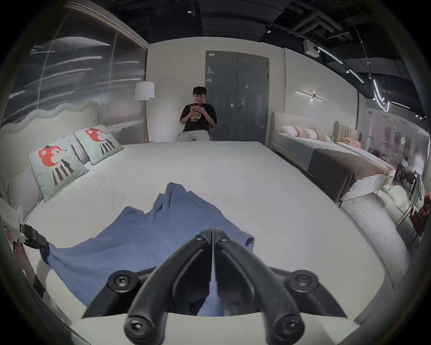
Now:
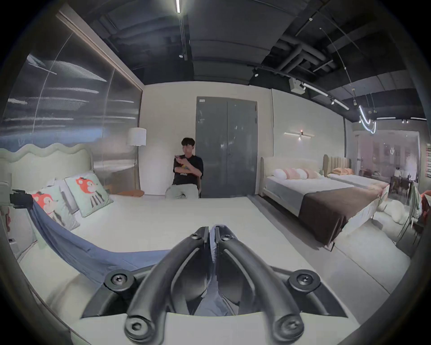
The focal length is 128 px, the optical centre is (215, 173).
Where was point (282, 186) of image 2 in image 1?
[292, 141]
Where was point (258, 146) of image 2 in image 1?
[269, 102]
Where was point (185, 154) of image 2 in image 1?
[196, 102]
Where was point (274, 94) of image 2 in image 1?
[287, 53]
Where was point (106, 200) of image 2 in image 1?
[117, 147]
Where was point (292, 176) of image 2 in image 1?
[302, 134]
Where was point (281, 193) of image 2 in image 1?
[291, 148]
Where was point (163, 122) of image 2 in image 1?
[170, 77]
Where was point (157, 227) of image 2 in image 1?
[171, 159]
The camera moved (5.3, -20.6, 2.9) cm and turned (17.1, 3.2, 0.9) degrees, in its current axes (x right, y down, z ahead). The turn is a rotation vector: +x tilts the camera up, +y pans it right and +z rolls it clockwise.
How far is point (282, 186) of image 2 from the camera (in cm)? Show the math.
Match in image 1: (292, 141)
Lens distortion: too large to triangulate
Estimated depth ≈ 207.5 cm
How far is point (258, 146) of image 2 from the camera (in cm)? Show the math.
Match in image 1: (269, 102)
Lens distortion: too large to triangulate
Estimated depth ≈ 290.5 cm
